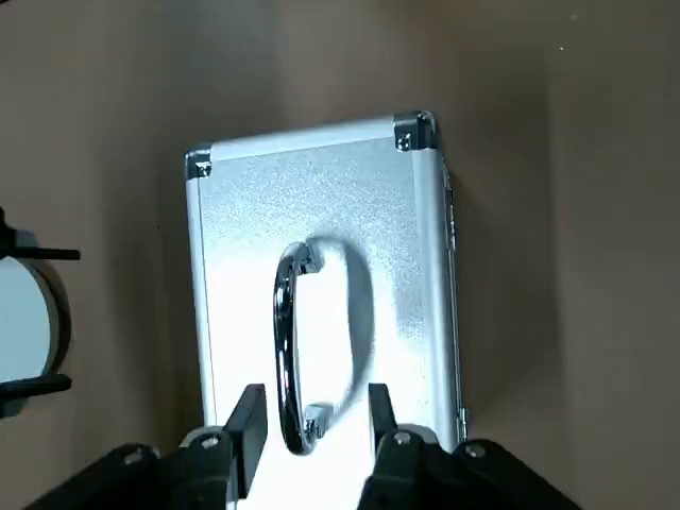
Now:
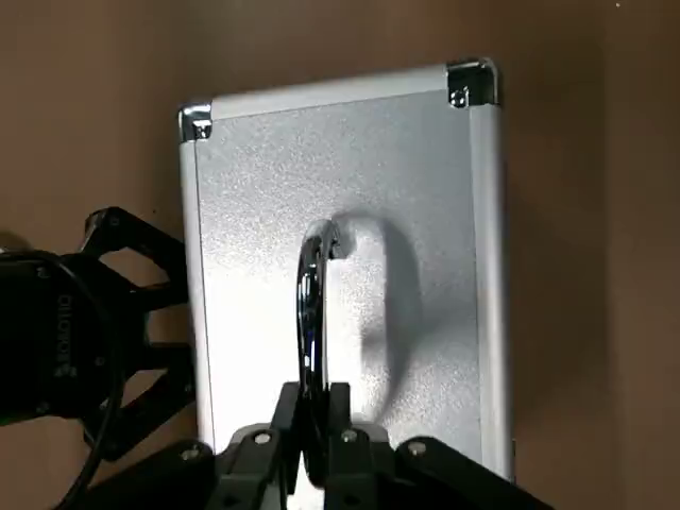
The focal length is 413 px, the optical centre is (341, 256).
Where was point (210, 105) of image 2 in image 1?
[210, 149]
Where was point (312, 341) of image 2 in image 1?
[285, 338]
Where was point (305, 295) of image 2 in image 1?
[279, 303]
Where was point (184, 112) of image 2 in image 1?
[189, 154]
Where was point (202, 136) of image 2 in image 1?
[203, 174]
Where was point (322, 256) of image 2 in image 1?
[294, 272]
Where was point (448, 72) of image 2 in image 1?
[395, 123]
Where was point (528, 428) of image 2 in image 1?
[498, 420]
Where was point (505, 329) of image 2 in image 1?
[445, 329]
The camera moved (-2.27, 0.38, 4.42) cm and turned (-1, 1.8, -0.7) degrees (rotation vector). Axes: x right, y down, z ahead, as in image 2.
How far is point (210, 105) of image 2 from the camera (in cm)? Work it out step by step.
Match in image 1: (210, 149)
Lens distortion: small
With the camera's turn undone = (210, 149) rotated by (1, -1.8, 0.7) degrees = (196, 138)
Shift in y = 138 - 105 = 33 px
Pixels from centre = 138 - 256 = -118 px
Depth = (focal length * move down - pixels from centre * move ahead) / shift = (413 * 0.38 - (-118) * 4.42) / 33 = (156.94 - (-521.56)) / 33 = 678.5 / 33 = 20.6 cm
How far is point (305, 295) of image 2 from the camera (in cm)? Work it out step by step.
Match in image 1: (279, 303)
Lens distortion: small
With the camera's turn undone = (279, 303) rotated by (1, -1.8, 0.7) degrees = (265, 295)
Shift in x = 265 - 305 = -40 px
Pixels from centre = 265 - 341 = -76 px
Depth = (focal length * move right - pixels from centre * move ahead) / shift = (413 * (-2.27) - (-76) * 4.42) / (-40) = (-937.51 - (-335.92)) / (-40) = -601.59 / (-40) = 15.0 cm
